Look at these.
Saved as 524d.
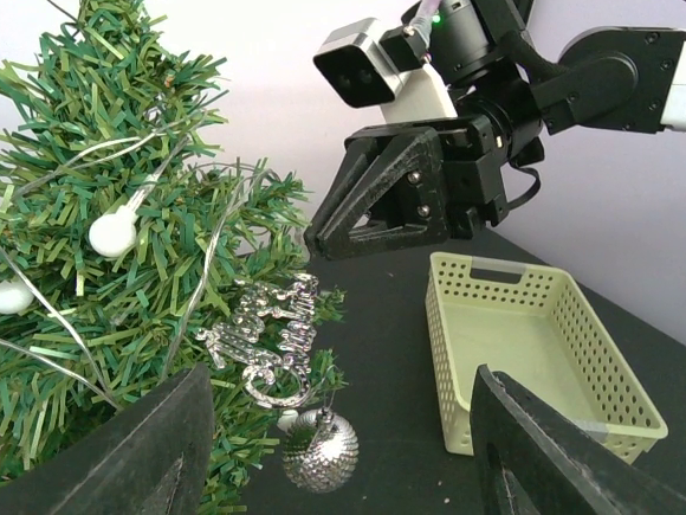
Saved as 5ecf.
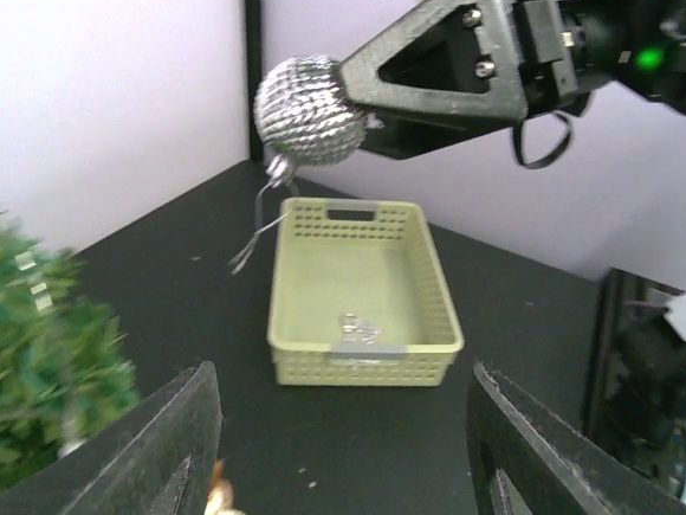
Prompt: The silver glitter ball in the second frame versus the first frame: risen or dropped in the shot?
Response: risen

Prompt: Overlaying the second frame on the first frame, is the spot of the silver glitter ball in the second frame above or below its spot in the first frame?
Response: above

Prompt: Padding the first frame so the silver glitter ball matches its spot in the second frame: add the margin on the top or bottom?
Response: bottom

